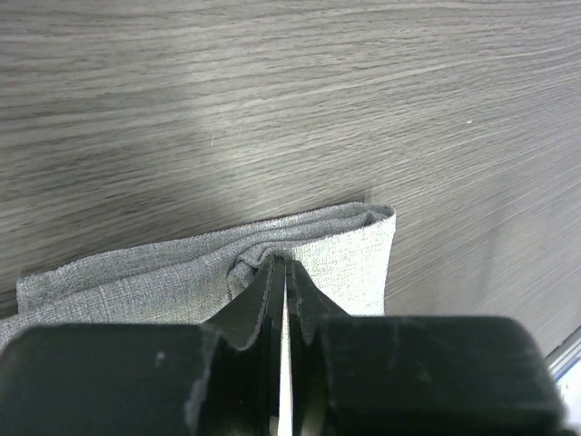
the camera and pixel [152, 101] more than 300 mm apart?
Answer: no
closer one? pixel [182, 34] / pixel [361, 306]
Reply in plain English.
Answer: Pixel [182, 34] is nearer the lens.
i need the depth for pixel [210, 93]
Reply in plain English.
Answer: Roughly 118 mm.
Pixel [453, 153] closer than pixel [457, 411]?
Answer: no
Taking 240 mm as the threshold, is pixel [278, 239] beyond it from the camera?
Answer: no
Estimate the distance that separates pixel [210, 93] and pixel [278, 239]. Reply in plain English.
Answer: That's roughly 65 mm.
